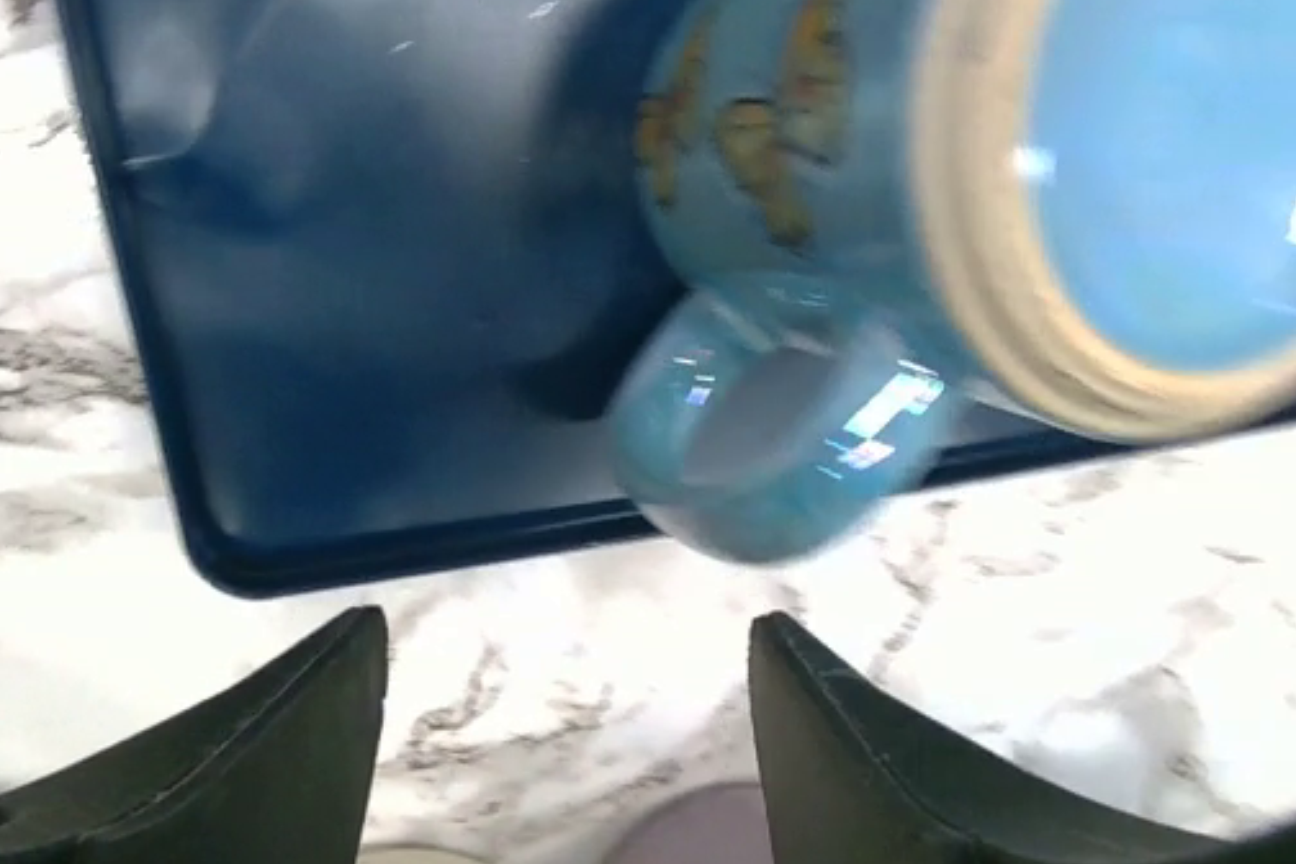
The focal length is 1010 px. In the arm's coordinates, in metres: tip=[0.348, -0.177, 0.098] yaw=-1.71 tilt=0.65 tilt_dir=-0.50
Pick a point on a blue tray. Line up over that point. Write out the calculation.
Blue tray: at (358, 83)
Going straight down, the gripper lands at: (484, 494)
Offset right in the picture: about -0.022 m
Offset up in the picture: about 0.086 m
Picture right, in the arm's axes = (cos(yaw), sin(yaw)) = (cos(-1.71), sin(-1.71)) = (-0.139, -0.990)
Picture up, in the arm's axes = (-sin(yaw), cos(yaw)) = (0.990, -0.139)
Move = offset right * picture right + offset up * picture up = -0.022 * (-0.139, -0.990) + 0.086 * (0.990, -0.139) = (0.088, 0.010) m
Goal = tip + move = (0.348, -0.177) + (0.088, 0.010) = (0.436, -0.167) m
Distance to move = sqrt(0.088^2 + 0.010^2) = 0.089 m
Lined up before moving (within 0.02 m)? 0.089 >= 0.02, so no
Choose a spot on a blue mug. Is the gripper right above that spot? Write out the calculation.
Blue mug: at (1045, 147)
Going straight down, the gripper lands at: (484, 494)
Offset right in the picture: about 0.050 m
Offset up in the picture: about 0.067 m
Picture right, in the arm's axes = (cos(yaw), sin(yaw)) = (cos(-1.71), sin(-1.71)) = (-0.139, -0.990)
Picture up, in the arm's axes = (-sin(yaw), cos(yaw)) = (0.990, -0.139)
Move = offset right * picture right + offset up * picture up = 0.050 * (-0.139, -0.990) + 0.067 * (0.990, -0.139) = (0.059, -0.059) m
Goal = tip + move = (0.348, -0.177) + (0.059, -0.059) = (0.407, -0.236) m
Distance to move = sqrt(0.059^2 + (-0.059)^2) = 0.083 m
Lined up (within 0.02 m)? 0.083 >= 0.02, so no
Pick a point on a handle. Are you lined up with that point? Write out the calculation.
Handle: at (873, 430)
Going straight down, the gripper lands at: (484, 494)
Offset right in the picture: about 0.041 m
Offset up in the picture: about 0.031 m
Picture right, in the arm's axes = (cos(yaw), sin(yaw)) = (cos(-1.71), sin(-1.71)) = (-0.139, -0.990)
Picture up, in the arm's axes = (-sin(yaw), cos(yaw)) = (0.990, -0.139)
Move = offset right * picture right + offset up * picture up = 0.041 * (-0.139, -0.990) + 0.031 * (0.990, -0.139) = (0.025, -0.045) m
Goal = tip + move = (0.348, -0.177) + (0.025, -0.045) = (0.373, -0.222) m
Distance to move = sqrt(0.025^2 + (-0.045)^2) = 0.051 m
Lined up (within 0.02 m)? 0.051 >= 0.02, so no
